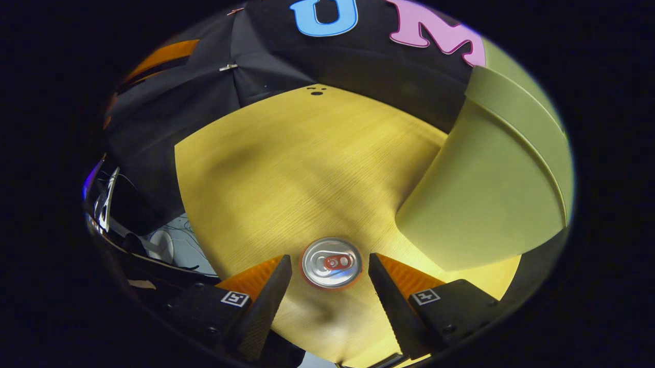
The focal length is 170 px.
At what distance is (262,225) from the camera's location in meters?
0.24

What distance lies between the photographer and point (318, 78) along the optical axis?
2.356 ft

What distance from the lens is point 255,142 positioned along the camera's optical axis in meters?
0.39

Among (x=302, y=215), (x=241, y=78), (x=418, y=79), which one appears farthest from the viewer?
(x=241, y=78)

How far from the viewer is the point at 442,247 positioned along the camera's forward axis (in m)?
0.17

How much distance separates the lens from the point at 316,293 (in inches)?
6.89

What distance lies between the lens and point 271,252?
0.706 ft

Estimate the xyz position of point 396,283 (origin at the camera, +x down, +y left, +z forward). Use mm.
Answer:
(75, -47, 85)

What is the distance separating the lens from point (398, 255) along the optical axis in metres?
0.21

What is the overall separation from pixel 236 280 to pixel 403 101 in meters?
0.69

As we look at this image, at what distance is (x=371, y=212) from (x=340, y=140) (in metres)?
0.22

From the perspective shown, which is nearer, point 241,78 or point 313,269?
point 313,269

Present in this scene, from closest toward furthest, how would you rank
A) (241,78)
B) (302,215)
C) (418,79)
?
(302,215) < (418,79) < (241,78)

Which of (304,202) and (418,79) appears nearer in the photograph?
(304,202)

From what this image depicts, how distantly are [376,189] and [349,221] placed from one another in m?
0.09

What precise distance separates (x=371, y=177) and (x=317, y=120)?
0.27 meters

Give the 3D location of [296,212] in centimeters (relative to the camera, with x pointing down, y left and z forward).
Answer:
(5.1, 5.1, 26.3)

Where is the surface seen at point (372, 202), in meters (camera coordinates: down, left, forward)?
(0.035, -0.077, 0.276)

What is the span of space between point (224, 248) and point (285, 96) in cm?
69.6

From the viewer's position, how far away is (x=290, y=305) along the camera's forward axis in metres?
0.16

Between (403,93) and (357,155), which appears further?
(403,93)

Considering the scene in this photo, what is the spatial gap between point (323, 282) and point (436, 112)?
61.8 centimetres

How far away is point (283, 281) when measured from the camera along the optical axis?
0.11 metres
